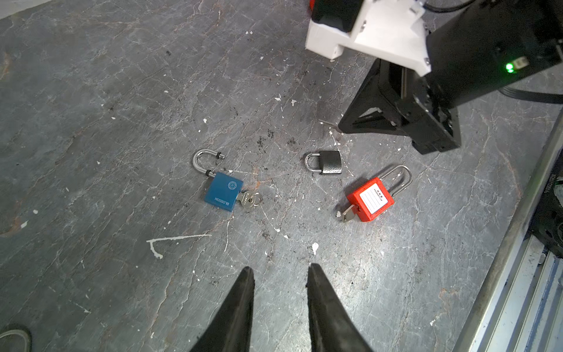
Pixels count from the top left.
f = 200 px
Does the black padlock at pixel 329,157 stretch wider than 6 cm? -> no
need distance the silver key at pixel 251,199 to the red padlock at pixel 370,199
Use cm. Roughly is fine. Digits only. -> 15
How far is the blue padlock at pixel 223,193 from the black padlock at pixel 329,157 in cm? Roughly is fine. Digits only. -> 15
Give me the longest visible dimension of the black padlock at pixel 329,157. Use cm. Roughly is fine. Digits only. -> 5
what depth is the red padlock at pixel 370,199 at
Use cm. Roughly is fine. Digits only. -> 25
